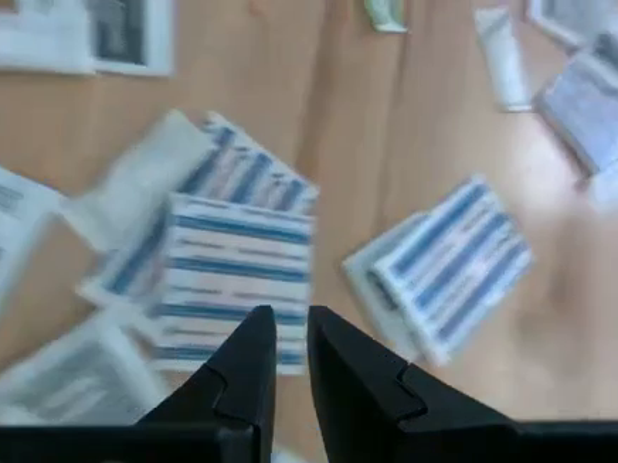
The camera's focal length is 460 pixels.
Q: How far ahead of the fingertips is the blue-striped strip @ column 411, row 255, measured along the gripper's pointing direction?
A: 0.101m.
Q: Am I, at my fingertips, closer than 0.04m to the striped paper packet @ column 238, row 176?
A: No.
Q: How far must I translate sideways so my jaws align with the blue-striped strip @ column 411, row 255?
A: 0.059m right.
